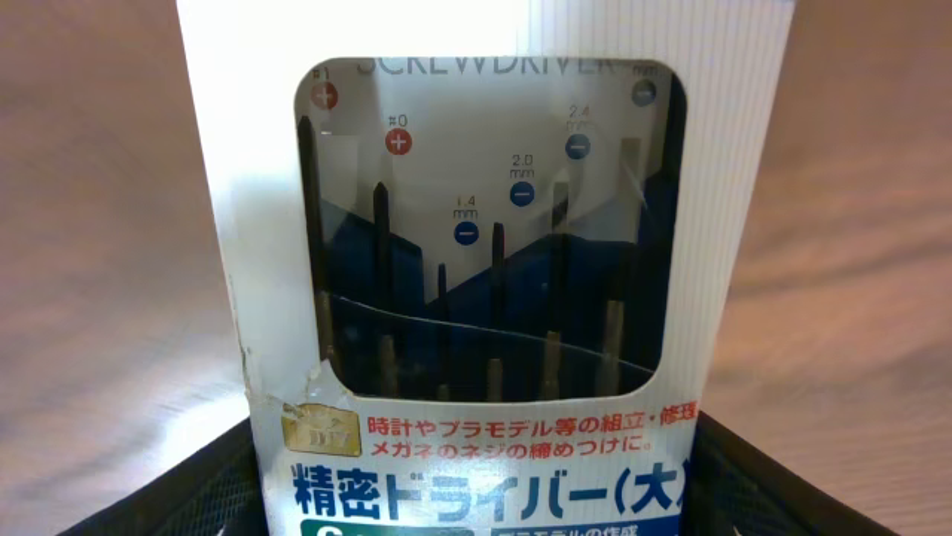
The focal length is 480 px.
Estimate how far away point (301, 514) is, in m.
0.08
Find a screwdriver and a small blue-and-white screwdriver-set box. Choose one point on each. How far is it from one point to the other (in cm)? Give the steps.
Screwdriver: pixel (305, 128), depth ≈ 6.2 cm
Small blue-and-white screwdriver-set box: pixel (484, 157), depth ≈ 6.9 cm
Gap across the image ≈ 2.3 cm
Depth gap = 6.9 − 6.2 = 0.7 cm
Straight-line distance = √(gap across the image² + depth gap²) = √(2.3² + 0.7²) = 2.4 cm
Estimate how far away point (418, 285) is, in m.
0.07
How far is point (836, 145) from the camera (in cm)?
16.3
